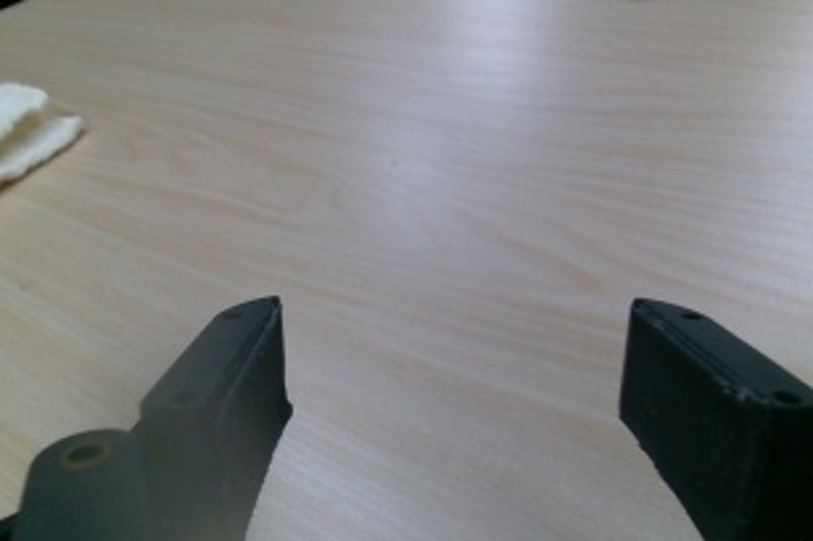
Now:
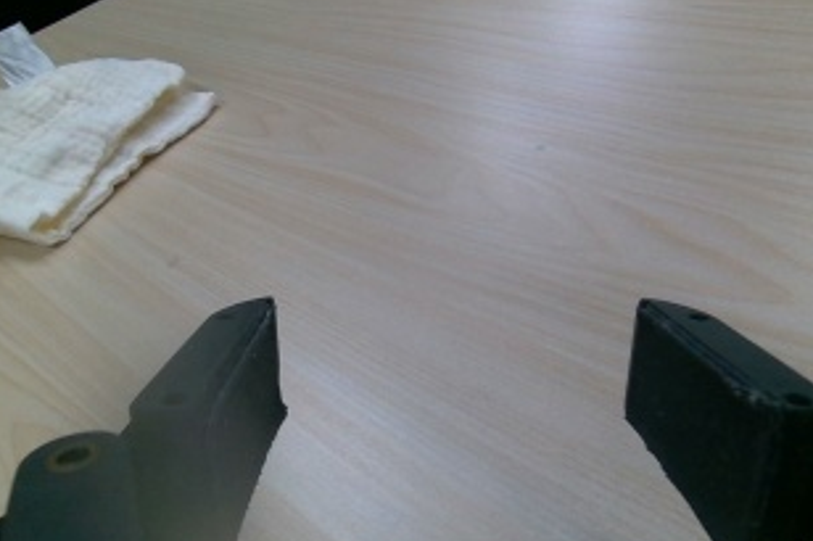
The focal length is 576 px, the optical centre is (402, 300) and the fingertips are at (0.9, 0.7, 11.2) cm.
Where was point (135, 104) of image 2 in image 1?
out of view
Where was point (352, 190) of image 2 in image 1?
[217, 209]
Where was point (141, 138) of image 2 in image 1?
out of view
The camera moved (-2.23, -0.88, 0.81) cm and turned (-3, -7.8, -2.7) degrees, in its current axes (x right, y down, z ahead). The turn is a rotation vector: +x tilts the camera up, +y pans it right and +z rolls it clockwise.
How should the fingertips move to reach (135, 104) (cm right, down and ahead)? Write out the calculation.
Same point in image 1: out of view, so can't triangulate
Depth by eye ≈ 30.1 cm
Right of the camera ≈ -14.1 cm
Down from the camera ≈ -10.3 cm
Offset = (right, down, depth) − fingertips = (-14.1, -10.3, 30.1) − (0.9, 0.7, 11.2) = (-15.0, -11.0, 18.9) cm
Between the fingers? no
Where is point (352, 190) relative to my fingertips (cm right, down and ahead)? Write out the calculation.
Same point in image 1: (217, 209)
Lens distortion: small
With the camera's turn undone = (217, 209) rotated by (3, 7.8, 2.7) degrees = (304, 175)
Parallax in x = 304 − 352 = -48 px
Pixels from centre = 304 − 402 = -98 px
Depth = (focal length × move right − pixels from centre × move ahead) ÷ parallax = (576 × (-2.23) − (-98) × 0.81) ÷ (-48) = (-1284.48 − (-79.38)) ÷ (-48) = -1205.1 ÷ (-48) = 25.1 cm
Right of the camera = (x − centre x) × depth ÷ focal length = (352 − 402) × 25.1 ÷ 576 = -2.2 cm
Down from the camera = (y − centre y) × depth ÷ focal length = (190 − 300) × 25.1 ÷ 576 = -4.8 cm
Offset = (right, down, depth) − fingertips = (-2.2, -4.8, 25.1) − (0.9, 0.7, 11.2) = (-3.1, -5.5, 13.9) cm
Between the fingers? no
